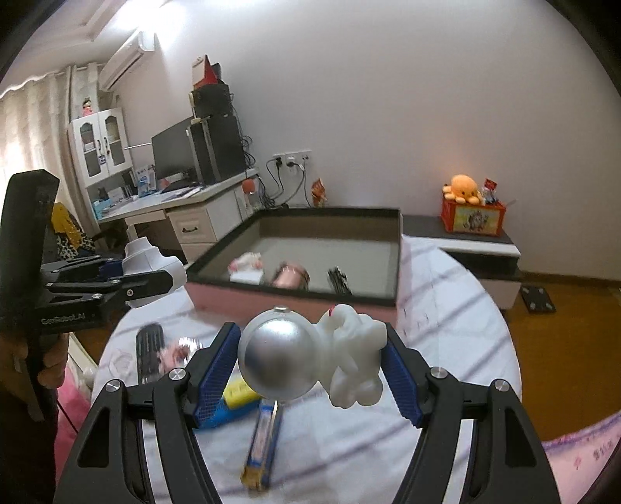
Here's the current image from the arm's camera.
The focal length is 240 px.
Operator: Is the point at <490, 347> more distant from the camera than 9 centimetres? Return a boolean.
Robot: true
Operator: What depth does the camera see the point at <146, 119> at? Tell me briefly.
Robot: Close to 144.6 centimetres.
Operator: At what distance from the camera does the point at <292, 137> appear? Answer in a sentence.
Robot: The camera is 124.1 centimetres from the point at <292, 137>.
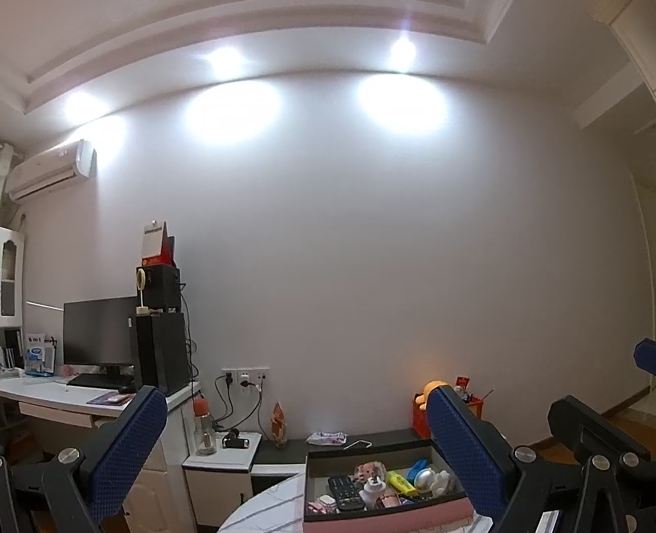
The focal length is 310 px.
Operator: Is the point at <520, 201> more distant from the camera than 300 centimetres? Return a boolean.
Robot: false
Operator: What depth does the camera see the point at <340, 216> at? Tell me briefly.
Robot: Close to 163.1 centimetres.
Operator: At what distance from the camera does the point at <371, 405> appear? Answer in a sentence.
Robot: The camera is 149.4 centimetres from the point at <371, 405>.
